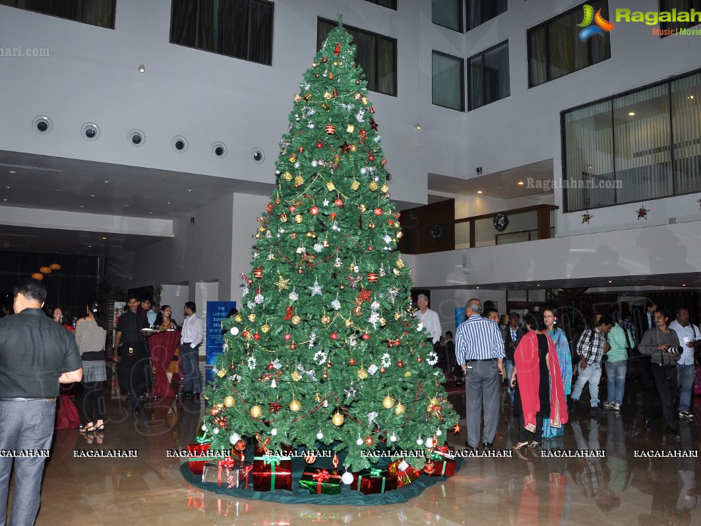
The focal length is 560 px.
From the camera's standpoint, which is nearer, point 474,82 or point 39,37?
point 39,37

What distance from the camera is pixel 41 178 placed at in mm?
12474

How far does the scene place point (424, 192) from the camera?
14747mm

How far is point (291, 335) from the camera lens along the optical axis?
4.70m

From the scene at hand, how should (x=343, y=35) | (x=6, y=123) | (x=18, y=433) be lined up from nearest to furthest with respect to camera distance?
(x=18, y=433)
(x=343, y=35)
(x=6, y=123)

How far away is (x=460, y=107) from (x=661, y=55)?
535 centimetres

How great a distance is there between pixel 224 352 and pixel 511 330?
6.14 meters

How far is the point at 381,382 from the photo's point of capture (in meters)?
4.68

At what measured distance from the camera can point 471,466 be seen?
5.54 meters

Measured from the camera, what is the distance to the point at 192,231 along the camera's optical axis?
16.3 meters

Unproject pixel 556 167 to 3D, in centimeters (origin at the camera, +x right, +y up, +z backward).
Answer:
(514, 238, -1417)

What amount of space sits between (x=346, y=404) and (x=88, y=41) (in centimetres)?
955

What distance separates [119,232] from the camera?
1742 centimetres

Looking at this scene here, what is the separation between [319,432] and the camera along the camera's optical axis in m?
4.57

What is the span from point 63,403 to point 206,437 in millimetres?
3043

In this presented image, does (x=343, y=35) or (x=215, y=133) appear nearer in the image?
(x=343, y=35)

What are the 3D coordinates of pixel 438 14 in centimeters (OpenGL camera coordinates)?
(250, 707, -1614)

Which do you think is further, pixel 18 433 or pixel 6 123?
pixel 6 123

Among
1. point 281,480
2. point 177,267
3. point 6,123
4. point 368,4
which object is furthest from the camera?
point 177,267

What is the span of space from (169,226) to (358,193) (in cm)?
1413

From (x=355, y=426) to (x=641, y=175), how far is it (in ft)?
35.4

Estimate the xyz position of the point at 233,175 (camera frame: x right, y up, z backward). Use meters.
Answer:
(-2.54, 1.91, -12.22)

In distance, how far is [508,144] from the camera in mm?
15155
